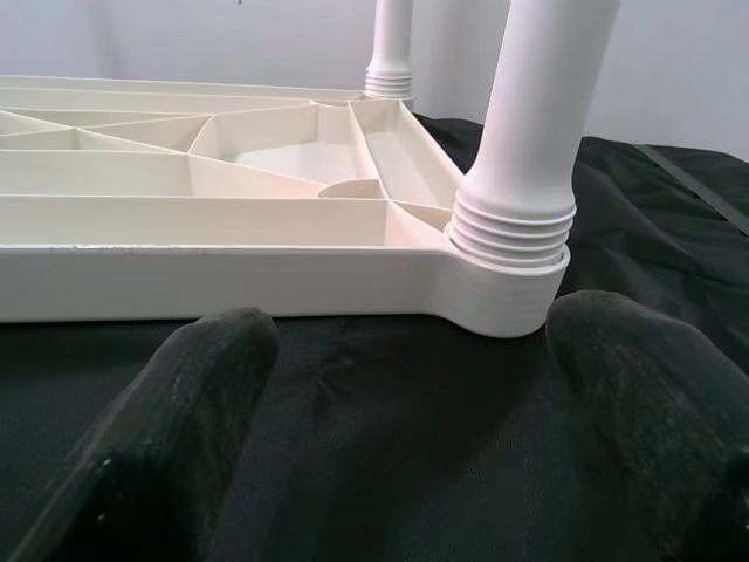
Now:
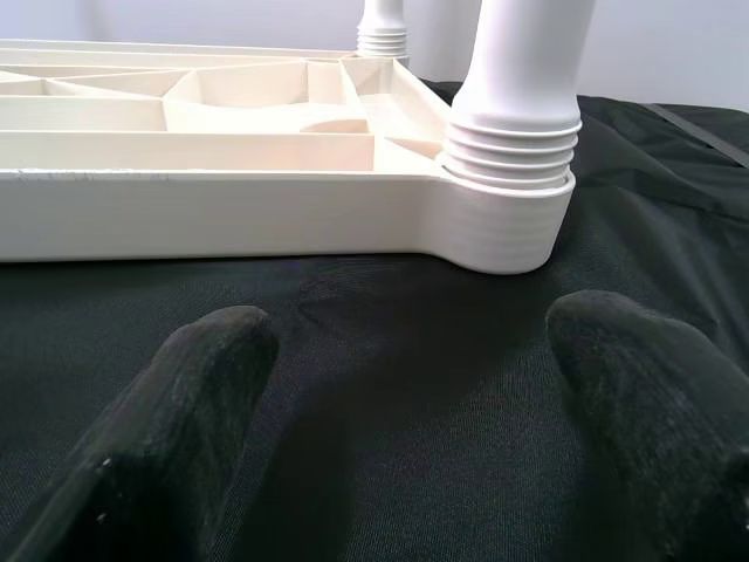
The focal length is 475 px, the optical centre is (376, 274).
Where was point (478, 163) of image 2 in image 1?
[483, 243]
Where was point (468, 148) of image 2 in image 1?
[475, 229]
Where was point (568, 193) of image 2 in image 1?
[562, 270]
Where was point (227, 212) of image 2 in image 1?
[255, 281]
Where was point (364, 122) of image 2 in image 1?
[376, 182]
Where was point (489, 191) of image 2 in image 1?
[492, 268]
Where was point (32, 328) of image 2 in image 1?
[81, 390]
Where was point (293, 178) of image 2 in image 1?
[316, 253]
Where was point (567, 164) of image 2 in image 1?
[562, 243]
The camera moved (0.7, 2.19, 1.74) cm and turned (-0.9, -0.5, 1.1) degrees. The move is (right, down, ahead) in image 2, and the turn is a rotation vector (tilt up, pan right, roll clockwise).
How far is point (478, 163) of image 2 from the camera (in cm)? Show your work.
In image 1: (483, 243)
Lens distortion: small
Without the rotation = (483, 243) rotated by (0.9, 0.5, -1.1) degrees = (487, 233)
Shift in y = 233 − 163 = 70 px
Pixels from centre = 233 − 274 = -41 px
Depth = (focal length × move down − pixels from centre × move ahead) / shift = (475 × 2.19 − (-41) × 1.74) / 70 = (1040.25 − (-71.34)) / 70 = 1111.59 / 70 = 15.9 cm
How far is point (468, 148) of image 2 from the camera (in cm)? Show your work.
In image 1: (475, 229)
Lens distortion: small
Without the rotation = (475, 229) rotated by (0.9, 0.5, -1.1) degrees = (479, 219)
Shift in y = 219 − 148 = 71 px
Pixels from centre = 219 − 274 = -55 px
Depth = (focal length × move down − pixels from centre × move ahead) / shift = (475 × 2.19 − (-55) × 1.74) / 71 = (1040.25 − (-95.7)) / 71 = 1135.95 / 71 = 16.0 cm
